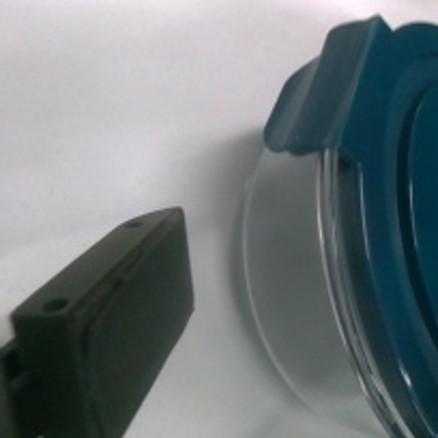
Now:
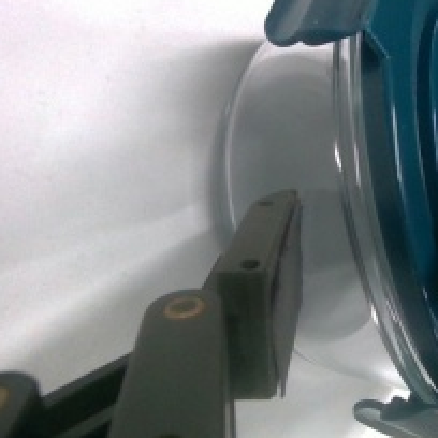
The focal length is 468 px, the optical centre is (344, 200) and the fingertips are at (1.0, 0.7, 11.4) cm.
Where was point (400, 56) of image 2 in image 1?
[374, 154]
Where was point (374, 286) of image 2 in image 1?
[360, 358]
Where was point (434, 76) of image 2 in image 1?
[413, 157]
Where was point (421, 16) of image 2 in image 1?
[402, 108]
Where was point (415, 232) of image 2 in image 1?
[393, 314]
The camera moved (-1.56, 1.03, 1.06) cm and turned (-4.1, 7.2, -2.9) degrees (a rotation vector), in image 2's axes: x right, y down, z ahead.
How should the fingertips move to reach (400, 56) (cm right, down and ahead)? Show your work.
In image 1: (374, 154)
Lens distortion: small
Without the rotation = (374, 154) rotated by (4.1, -7.2, 2.9) degrees = (318, 120)
Shift in x = 318 − 400 = -82 px
Pixels from centre = 318 − 344 = -26 px
Depth = (focal length × move right − pixels from centre × move ahead) / shift = (468 × (-1.56) − (-26) × 1.06) / (-82) = (-730.08 − (-27.56)) / (-82) = -702.52 / (-82) = 8.6 cm
Right of the camera = (x − centre x) × depth / focal length = (400 − 344) × 8.6 / 468 = 1.0 cm
Down from the camera = (y − centre y) × depth / focal length = (56 − 200) × 8.6 / 468 = -2.6 cm
Offset = (right, down, depth) − fingertips = (1.0, -2.6, 8.6) − (1.0, 0.7, 11.4) = (0.0, -3.3, -2.8) cm
Between the fingers? no
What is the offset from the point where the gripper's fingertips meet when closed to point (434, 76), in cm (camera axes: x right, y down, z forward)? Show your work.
In image 1: (413, 157)
Lens distortion: small
Without the rotation = (413, 157) rotated by (4.1, -7.2, 2.9) degrees = (357, 126)
Shift in x = 357 − 434 = -77 px
Pixels from centre = 357 − 344 = 13 px
Depth = (focal length × move right − pixels from centre × move ahead) / shift = (468 × (-1.56) − 13 × 1.06) / (-77) = (-730.08 − 13.78) / (-77) = -743.86 / (-77) = 9.7 cm
Right of the camera = (x − centre x) × depth / focal length = (434 − 344) × 9.7 / 468 = 1.9 cm
Down from the camera = (y − centre y) × depth / focal length = (76 − 200) × 9.7 / 468 = -2.6 cm
Offset = (right, down, depth) − fingertips = (1.9, -2.6, 9.7) − (1.0, 0.7, 11.4) = (0.9, -3.3, -1.7) cm
Between the fingers? no
